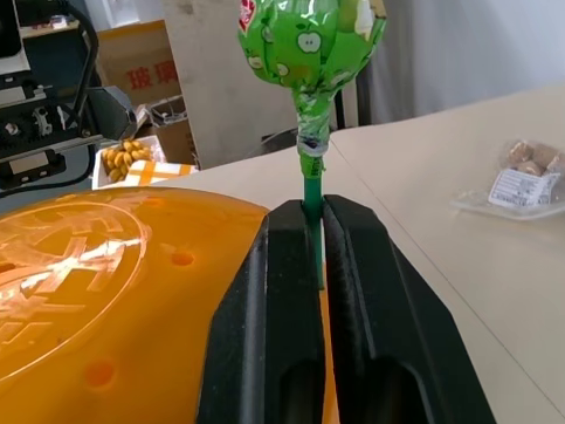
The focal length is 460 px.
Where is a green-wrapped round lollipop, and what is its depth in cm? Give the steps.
Position in the image: (312, 27)
Endpoints: (237, 31), (356, 75)
Size in the image = sqrt((356 - 237)**2 + (75 - 31)**2) = 127 px
True size ~ 2.7 cm
Distance from the camera = focal length * true size / size in the image = 460 * 2.7 / 127 = 9.8 cm
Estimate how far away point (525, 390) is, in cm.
29.7
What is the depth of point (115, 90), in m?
0.244
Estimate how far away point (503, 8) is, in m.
0.813
